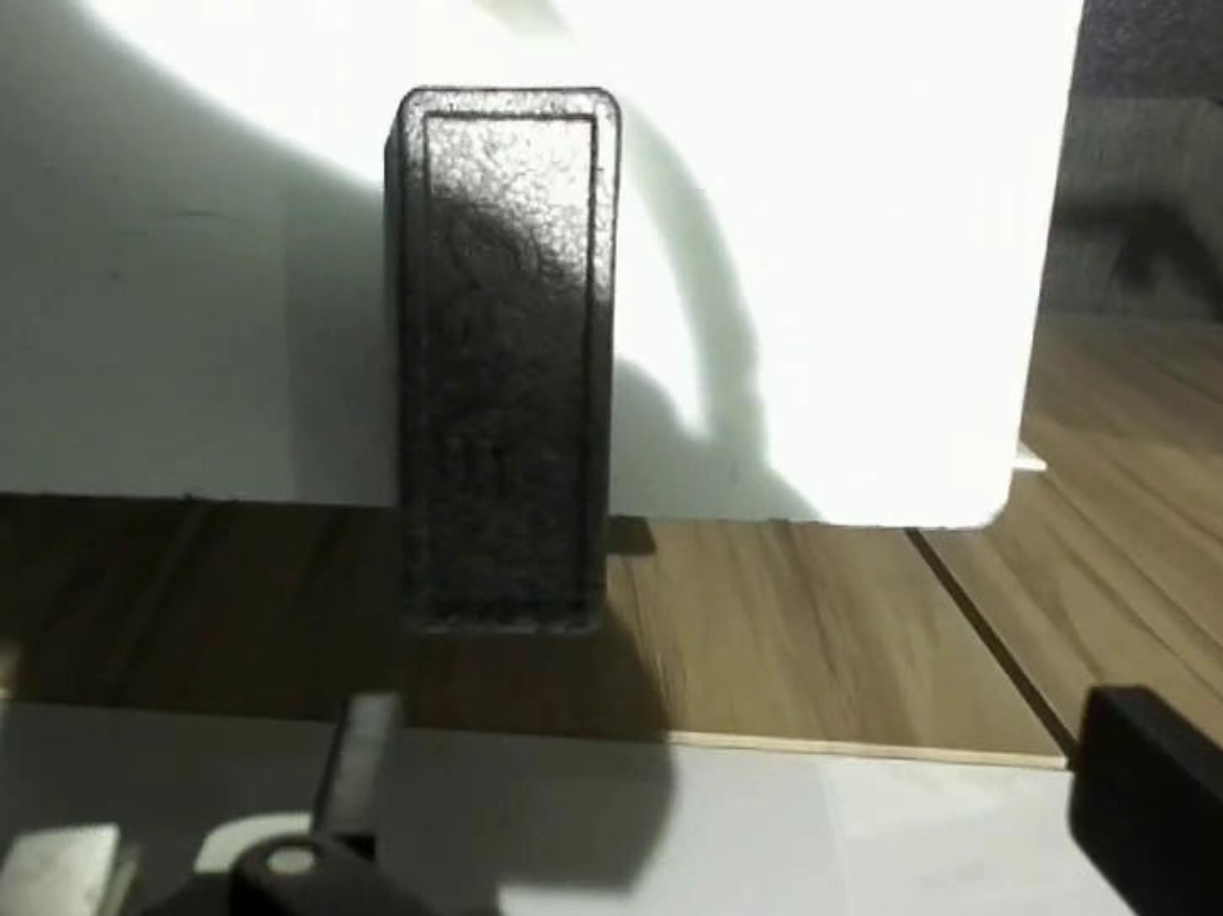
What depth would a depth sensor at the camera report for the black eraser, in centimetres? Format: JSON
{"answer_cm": 28}
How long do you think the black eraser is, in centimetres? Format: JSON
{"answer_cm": 12}
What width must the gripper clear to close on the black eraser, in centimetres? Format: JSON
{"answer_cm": 5}
